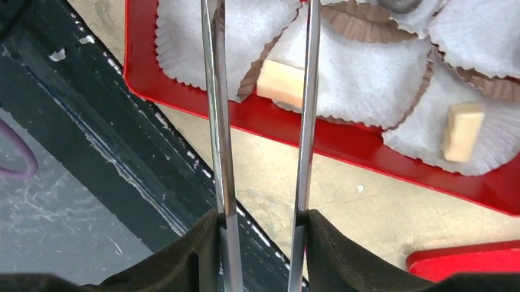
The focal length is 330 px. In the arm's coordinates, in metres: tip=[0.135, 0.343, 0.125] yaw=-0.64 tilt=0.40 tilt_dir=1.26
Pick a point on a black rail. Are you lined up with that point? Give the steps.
Black rail: pixel (129, 168)
Spot straight below the gripper: (285, 125)
Offset right in the picture ≈ -0.135 m
Offset up in the picture ≈ -0.045 m
Picture right, in the arm's axes = (cos(yaw), sin(yaw)) = (cos(-0.64), sin(-0.64)) = (0.802, -0.597)
Picture up, in the arm's axes = (-sin(yaw), cos(yaw)) = (0.597, 0.802)
Move = offset right · picture right + offset up · picture up = -0.135 · (0.802, -0.597) + (-0.045) · (0.597, 0.802) = (-0.135, 0.045) m
Goal = tip + move = (0.135, 0.343) + (-0.135, 0.045) = (0.000, 0.388) m
Distance to move = √((-0.135)² + 0.045²) = 0.142 m
Lined up (within 0.02 m)? 0.142 ≥ 0.02, so no
